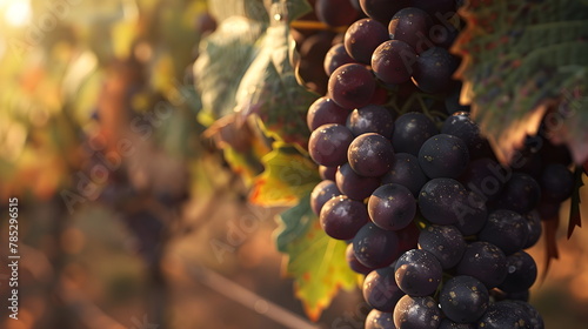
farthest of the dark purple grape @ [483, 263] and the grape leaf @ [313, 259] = the grape leaf
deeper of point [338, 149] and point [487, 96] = point [338, 149]
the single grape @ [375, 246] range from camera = 27 centimetres
